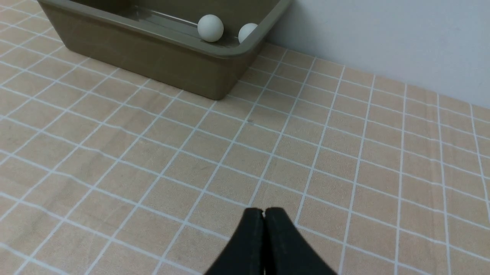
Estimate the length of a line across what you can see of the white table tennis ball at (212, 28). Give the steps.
Real size ≈ 4.0 cm
Opposite edges: (197, 28), (223, 28)
Apparent size = 223 - 197 = 26 px
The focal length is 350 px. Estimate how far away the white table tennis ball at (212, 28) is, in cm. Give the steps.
Distance = focal length · real size / apparent size = 350 · 4.0 / 26 = 53.8 cm
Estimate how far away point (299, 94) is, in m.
0.484
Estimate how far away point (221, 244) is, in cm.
30.9
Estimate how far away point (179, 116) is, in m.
0.420
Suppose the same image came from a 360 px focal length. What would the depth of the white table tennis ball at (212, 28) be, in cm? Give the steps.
Distance = focal length · real size / apparent size = 360 · 4.0 / 26 = 55.4 cm
